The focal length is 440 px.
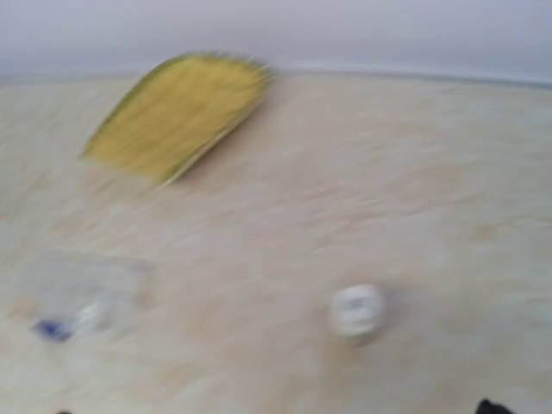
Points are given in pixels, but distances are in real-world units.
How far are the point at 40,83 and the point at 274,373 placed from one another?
0.595 metres

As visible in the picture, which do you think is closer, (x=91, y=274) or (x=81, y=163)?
(x=91, y=274)

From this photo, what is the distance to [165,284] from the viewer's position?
36.9 cm

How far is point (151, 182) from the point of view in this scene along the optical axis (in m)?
0.455

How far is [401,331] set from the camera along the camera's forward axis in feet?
1.036

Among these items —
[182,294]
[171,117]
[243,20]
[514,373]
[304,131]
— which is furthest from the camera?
[243,20]

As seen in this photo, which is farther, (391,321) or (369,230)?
(369,230)

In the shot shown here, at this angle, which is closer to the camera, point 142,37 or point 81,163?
point 81,163

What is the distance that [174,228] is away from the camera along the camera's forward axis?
40.9 centimetres

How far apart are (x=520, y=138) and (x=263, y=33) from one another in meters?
0.343

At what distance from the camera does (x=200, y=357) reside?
0.321m

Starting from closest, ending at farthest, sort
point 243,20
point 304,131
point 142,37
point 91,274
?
point 91,274 < point 304,131 < point 243,20 < point 142,37

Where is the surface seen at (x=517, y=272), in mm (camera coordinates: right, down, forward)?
(204, 54, 334)

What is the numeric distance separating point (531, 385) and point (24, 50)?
31.81 inches

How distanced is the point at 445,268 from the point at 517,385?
0.108m

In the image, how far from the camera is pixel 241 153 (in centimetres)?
46.8

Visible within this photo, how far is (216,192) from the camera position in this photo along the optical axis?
1.423 feet

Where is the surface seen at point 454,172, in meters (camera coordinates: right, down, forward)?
(0.181, -0.034, 0.415)

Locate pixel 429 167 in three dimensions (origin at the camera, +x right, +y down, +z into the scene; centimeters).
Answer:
(15.7, -3.9, 42.2)

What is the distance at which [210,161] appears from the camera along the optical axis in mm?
465

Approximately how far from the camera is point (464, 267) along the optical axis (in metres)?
0.344

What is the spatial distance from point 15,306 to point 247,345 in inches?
8.79

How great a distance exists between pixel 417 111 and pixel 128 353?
0.389 metres
